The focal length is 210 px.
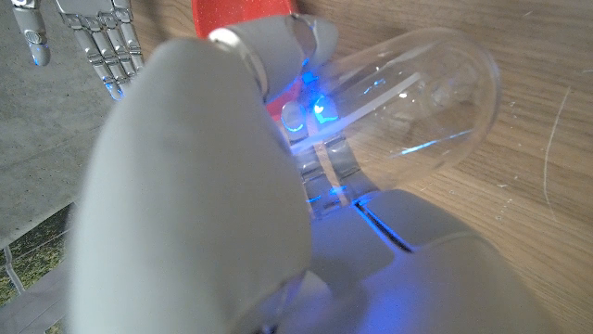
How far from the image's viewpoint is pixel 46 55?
0.281 m

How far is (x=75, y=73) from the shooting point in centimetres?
66.7

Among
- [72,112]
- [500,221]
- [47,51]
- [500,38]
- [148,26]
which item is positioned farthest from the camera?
[72,112]

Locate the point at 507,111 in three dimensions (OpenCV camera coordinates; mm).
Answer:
(173, -44, 167)

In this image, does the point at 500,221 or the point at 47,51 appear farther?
the point at 47,51

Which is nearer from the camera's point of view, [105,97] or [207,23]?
[207,23]

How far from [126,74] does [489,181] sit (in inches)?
19.74

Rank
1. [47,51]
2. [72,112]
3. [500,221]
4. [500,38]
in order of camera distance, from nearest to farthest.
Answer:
[500,38] < [500,221] < [47,51] < [72,112]

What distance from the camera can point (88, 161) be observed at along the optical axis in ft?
2.564

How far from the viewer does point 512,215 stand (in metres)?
0.202

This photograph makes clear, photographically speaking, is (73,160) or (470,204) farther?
(73,160)

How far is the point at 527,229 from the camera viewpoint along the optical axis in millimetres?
200

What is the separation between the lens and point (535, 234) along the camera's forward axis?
0.198 metres

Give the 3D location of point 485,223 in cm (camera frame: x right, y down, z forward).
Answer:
(20.6, 5.0, 22.1)

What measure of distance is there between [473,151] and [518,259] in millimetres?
125

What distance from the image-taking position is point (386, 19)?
7.26 inches

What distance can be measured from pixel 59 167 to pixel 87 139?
11.9 cm

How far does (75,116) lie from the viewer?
0.705 metres

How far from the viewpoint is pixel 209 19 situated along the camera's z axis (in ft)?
0.948

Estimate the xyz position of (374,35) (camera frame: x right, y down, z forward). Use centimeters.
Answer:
(7.8, -11.8, 19.6)

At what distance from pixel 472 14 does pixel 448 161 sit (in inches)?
4.42

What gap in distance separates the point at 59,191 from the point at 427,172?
44.04 inches

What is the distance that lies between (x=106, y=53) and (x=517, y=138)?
0.512 m
